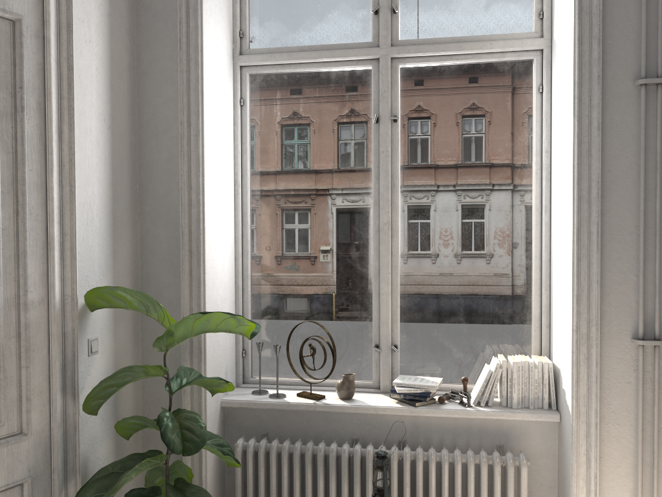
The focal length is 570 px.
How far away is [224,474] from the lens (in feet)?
10.5

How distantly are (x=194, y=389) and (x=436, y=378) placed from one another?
1298 mm

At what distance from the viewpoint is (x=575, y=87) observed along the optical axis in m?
2.62

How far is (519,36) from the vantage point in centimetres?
313

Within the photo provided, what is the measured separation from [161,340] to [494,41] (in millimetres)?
2321

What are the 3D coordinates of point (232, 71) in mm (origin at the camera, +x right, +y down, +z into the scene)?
(-576, -1062, 3350)

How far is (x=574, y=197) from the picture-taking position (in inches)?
104

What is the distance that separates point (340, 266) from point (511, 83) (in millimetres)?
1391

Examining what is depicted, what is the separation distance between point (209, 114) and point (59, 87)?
819 millimetres

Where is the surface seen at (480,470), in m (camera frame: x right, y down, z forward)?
(0.75, 1.09, 2.88)

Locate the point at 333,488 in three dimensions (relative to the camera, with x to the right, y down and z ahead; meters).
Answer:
(0.01, 1.21, 2.95)

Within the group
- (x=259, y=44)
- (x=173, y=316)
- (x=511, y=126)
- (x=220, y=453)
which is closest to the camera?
(x=220, y=453)

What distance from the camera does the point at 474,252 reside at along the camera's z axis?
3214 millimetres

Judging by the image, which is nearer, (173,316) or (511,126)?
(173,316)

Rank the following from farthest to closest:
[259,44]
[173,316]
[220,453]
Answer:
1. [259,44]
2. [173,316]
3. [220,453]

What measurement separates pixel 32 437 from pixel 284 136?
2.01 m

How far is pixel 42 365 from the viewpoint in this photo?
227 centimetres

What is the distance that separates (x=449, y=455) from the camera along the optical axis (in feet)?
9.50

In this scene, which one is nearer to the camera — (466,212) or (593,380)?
(593,380)

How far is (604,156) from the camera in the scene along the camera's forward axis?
2.62 metres

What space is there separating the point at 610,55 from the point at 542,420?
1777 mm

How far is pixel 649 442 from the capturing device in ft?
8.58

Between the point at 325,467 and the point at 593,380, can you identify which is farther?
the point at 325,467
